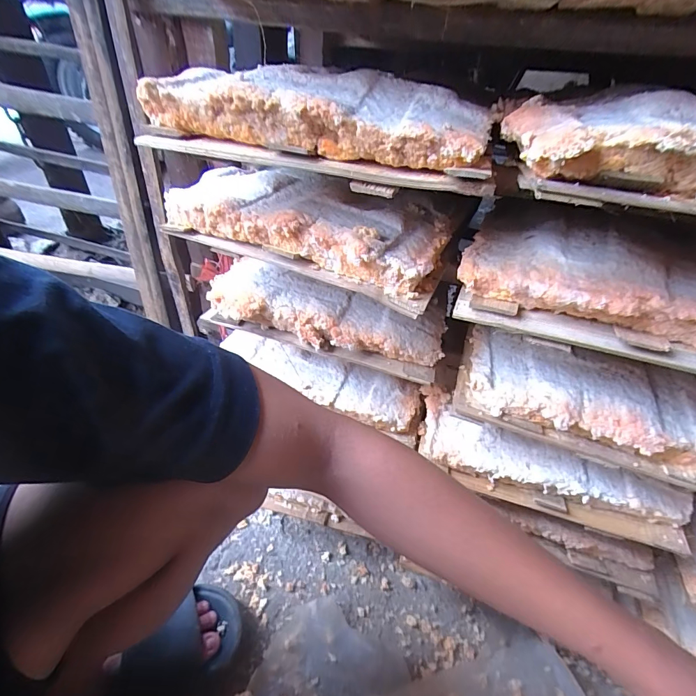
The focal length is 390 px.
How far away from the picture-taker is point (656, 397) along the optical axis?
0.975 ft

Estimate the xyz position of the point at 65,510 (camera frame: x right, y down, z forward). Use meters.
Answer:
(-0.172, 0.100, 0.238)

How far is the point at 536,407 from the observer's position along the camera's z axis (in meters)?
0.291

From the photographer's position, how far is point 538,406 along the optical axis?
29.0 centimetres

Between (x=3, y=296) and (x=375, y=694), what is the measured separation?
0.547 meters

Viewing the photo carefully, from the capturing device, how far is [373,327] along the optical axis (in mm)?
345

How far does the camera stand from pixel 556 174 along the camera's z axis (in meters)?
0.189

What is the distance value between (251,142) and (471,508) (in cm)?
26.3

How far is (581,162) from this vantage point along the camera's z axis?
0.179 metres

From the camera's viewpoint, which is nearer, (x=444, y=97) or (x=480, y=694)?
(x=444, y=97)

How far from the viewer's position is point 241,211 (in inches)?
11.22

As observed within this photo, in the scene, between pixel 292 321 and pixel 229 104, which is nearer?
pixel 229 104

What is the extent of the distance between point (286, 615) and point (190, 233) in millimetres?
502

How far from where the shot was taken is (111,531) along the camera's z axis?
234 millimetres

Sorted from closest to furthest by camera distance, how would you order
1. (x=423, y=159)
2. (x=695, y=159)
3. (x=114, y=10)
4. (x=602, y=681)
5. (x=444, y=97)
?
1. (x=695, y=159)
2. (x=423, y=159)
3. (x=444, y=97)
4. (x=114, y=10)
5. (x=602, y=681)

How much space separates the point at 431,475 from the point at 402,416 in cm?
13.4

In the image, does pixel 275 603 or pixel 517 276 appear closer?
pixel 517 276

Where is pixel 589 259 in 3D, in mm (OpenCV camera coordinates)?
(161, -59, 258)

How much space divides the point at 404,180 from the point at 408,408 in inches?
8.96

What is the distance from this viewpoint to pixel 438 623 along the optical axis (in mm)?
532

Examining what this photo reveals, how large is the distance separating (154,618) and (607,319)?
0.378 m

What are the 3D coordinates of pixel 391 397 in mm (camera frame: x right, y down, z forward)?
(44, 49, 390)

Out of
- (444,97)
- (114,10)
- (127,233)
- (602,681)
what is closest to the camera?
(444,97)
